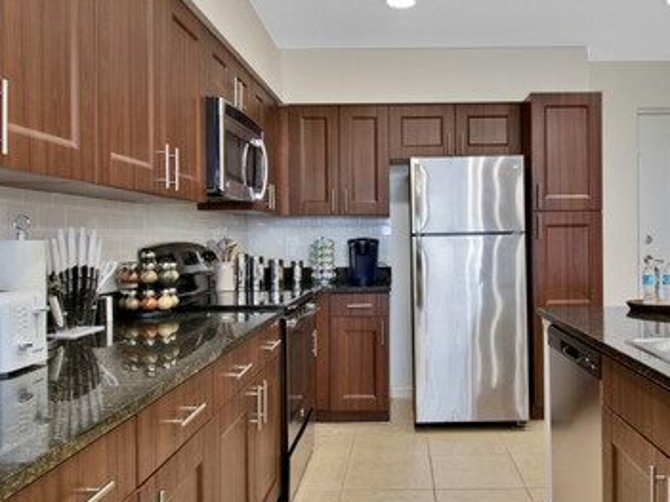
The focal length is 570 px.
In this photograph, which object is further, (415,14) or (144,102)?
(415,14)

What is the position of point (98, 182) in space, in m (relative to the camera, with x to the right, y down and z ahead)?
(-0.64, -0.19, 1.70)

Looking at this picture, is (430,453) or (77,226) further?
(430,453)

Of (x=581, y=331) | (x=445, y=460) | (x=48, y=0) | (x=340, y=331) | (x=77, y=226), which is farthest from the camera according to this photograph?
(x=340, y=331)

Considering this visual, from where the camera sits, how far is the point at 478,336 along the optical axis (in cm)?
361

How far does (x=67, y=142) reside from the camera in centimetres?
154

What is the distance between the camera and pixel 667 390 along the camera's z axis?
3.96 feet

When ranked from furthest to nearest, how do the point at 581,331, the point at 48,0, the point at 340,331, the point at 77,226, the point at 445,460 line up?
the point at 340,331
the point at 445,460
the point at 77,226
the point at 581,331
the point at 48,0

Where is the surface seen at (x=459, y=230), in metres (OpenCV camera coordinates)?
(0.81, -0.13, 3.60)

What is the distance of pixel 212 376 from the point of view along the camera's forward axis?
1655mm

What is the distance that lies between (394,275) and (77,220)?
8.49ft

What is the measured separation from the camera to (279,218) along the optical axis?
4.39m

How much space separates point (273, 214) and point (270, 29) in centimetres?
120

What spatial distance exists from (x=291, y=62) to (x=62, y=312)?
277 cm

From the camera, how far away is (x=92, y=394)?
3.83 ft

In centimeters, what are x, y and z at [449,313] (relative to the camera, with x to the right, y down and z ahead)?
(75, 41, 362)

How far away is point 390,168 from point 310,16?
1171mm

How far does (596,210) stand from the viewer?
11.7 ft

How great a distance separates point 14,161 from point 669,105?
442 cm

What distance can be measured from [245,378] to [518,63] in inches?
120

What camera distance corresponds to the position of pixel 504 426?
144 inches

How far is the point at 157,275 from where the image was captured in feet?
7.66
